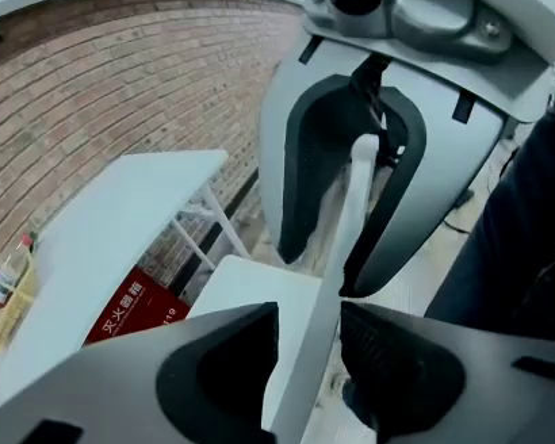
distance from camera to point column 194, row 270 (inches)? approx. 46.9 inches
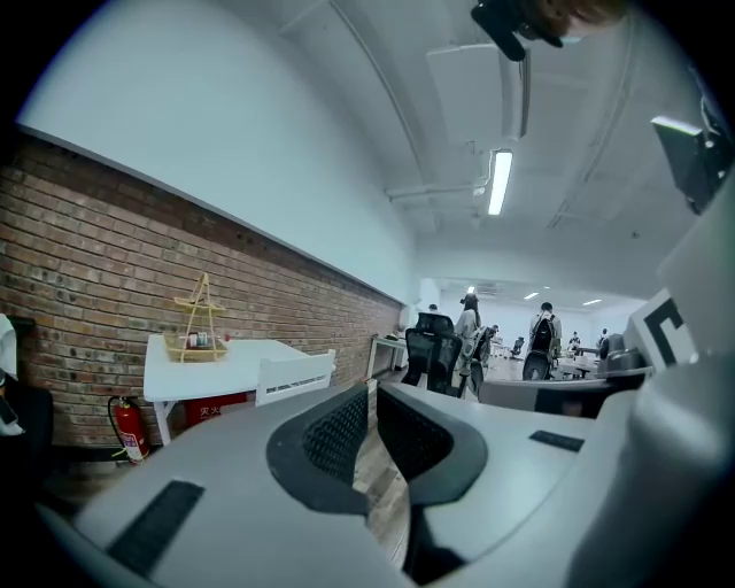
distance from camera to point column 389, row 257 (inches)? approx. 98.5 inches
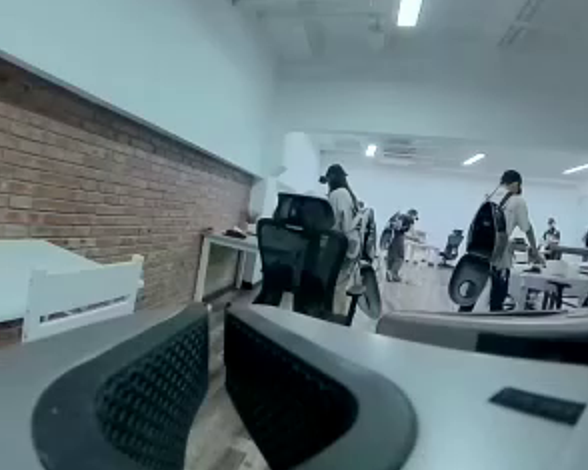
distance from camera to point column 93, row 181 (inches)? approx. 49.6 inches
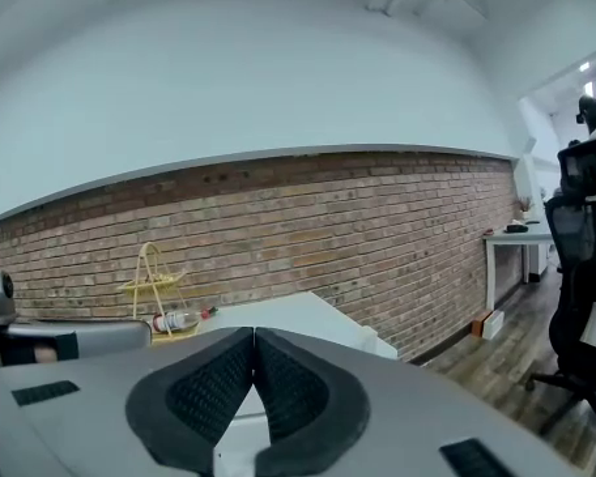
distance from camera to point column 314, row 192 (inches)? approx. 39.5 inches
